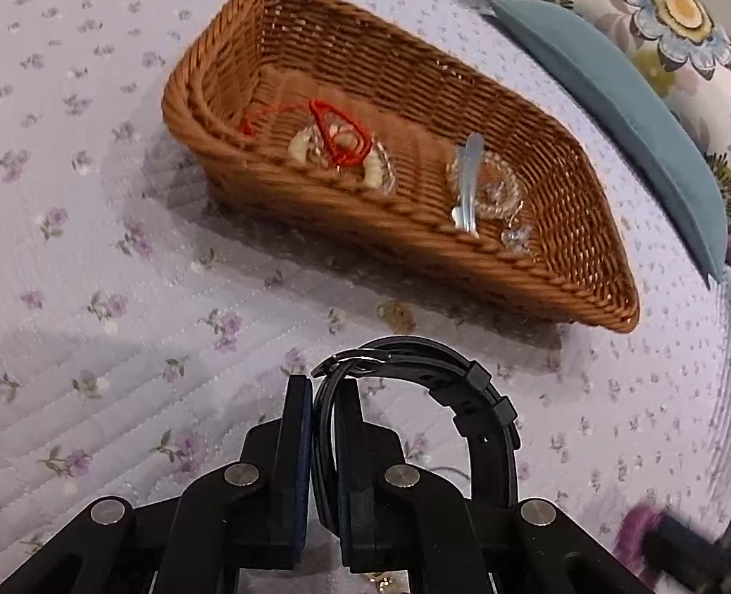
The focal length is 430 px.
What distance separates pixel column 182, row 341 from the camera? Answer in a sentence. The estimated depth of pixel column 182, row 341 from the camera is 15.2 centimeters.
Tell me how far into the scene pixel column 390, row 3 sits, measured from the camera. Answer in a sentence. Pixel column 390, row 3 lies at roughly 49.1 centimeters from the camera.
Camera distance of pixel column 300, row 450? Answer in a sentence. The distance from the camera to pixel column 300, row 450 is 8.9 centimeters.
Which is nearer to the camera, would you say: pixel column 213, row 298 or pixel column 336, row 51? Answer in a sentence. Comparing how far pixel column 213, row 298 and pixel column 336, row 51 are from the camera, the nearer is pixel column 213, row 298.
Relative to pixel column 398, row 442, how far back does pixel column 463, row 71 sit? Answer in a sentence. The camera's distance to pixel column 463, row 71 is greater than its distance to pixel column 398, row 442 by 18.3 centimeters.
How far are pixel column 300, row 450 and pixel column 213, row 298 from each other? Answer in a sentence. Measured in 3D, the distance from pixel column 300, row 450 to pixel column 213, row 298 is 9.9 centimeters.
